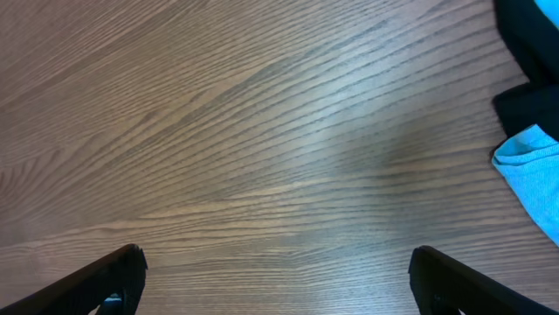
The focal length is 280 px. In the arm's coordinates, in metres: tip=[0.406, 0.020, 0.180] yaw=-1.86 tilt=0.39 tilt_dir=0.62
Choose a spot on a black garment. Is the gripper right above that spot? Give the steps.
Black garment: pixel (527, 105)
Where the gripper would land: (339, 157)
Gap right in the picture ≈ 0.130 m
Gap up in the picture ≈ 0.051 m
Picture right, in the arm's axes = (cos(yaw), sin(yaw)) = (cos(-1.86), sin(-1.86)) = (-0.285, -0.958)
Picture up, in the arm's axes = (-sin(yaw), cos(yaw)) = (0.958, -0.285)
Move = gap right * picture right + gap up * picture up = 0.130 * (-0.285, -0.958) + 0.051 * (0.958, -0.285) = (0.012, -0.139) m
Target = tip + move = (0.406, 0.020) + (0.012, -0.139) = (0.418, -0.119) m
Distance to move = sqrt(0.012^2 + (-0.139)^2) = 0.140 m
Lined up (within 0.02 m)? 0.140 >= 0.02, so no
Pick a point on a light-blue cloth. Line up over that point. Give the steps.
Light-blue cloth: pixel (527, 156)
Where the gripper would land: (339, 157)
Gap right in the picture ≈ 0.134 m
Gap up in the picture ≈ 0.015 m
Picture right, in the arm's axes = (cos(yaw), sin(yaw)) = (cos(-1.86), sin(-1.86)) = (-0.285, -0.958)
Picture up, in the arm's axes = (-sin(yaw), cos(yaw)) = (0.958, -0.285)
Move = gap right * picture right + gap up * picture up = 0.134 * (-0.285, -0.958) + 0.015 * (0.958, -0.285) = (-0.024, -0.133) m
Target = tip + move = (0.406, 0.020) + (-0.024, -0.133) = (0.382, -0.113) m
Distance to move = sqrt((-0.024)^2 + (-0.133)^2) = 0.135 m
Lined up before the move (within 0.02 m)? 0.135 >= 0.02, so no
